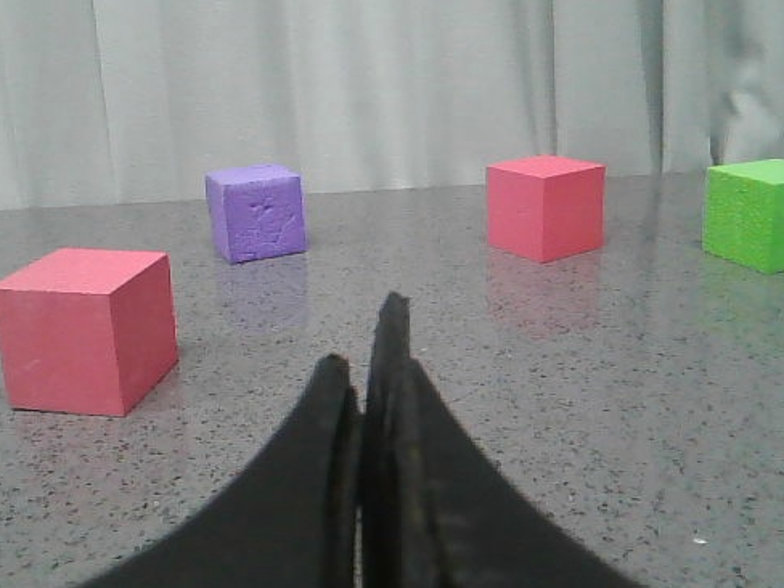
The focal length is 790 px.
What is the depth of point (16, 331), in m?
0.363
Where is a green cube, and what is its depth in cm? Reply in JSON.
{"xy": [773, 212], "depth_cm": 49.7}
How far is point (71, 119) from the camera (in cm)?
76.8
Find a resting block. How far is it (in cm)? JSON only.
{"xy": [84, 322], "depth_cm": 35.4}
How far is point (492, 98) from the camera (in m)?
0.778
